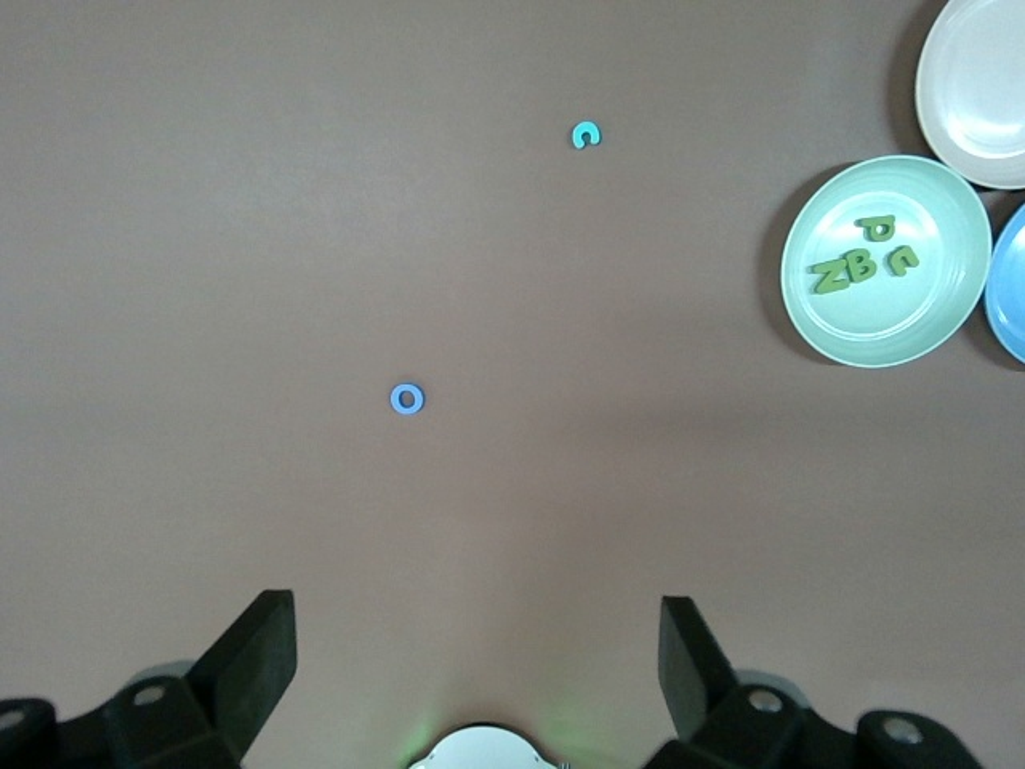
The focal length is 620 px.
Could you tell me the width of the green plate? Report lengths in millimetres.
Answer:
around 192 millimeters
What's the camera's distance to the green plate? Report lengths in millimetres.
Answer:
around 600 millimeters
